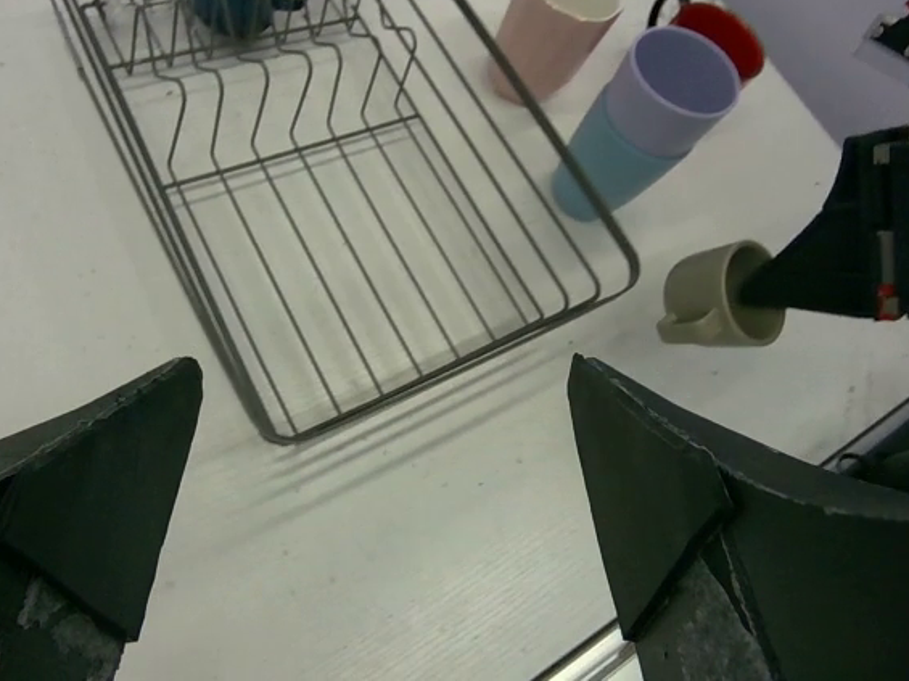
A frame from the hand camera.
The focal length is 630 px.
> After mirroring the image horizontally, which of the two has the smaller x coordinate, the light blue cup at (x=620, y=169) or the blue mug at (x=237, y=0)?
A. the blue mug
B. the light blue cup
B
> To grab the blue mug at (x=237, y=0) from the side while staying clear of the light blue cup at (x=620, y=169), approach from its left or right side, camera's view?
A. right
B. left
B
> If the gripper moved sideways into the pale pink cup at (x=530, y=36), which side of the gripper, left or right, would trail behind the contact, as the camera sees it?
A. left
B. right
A
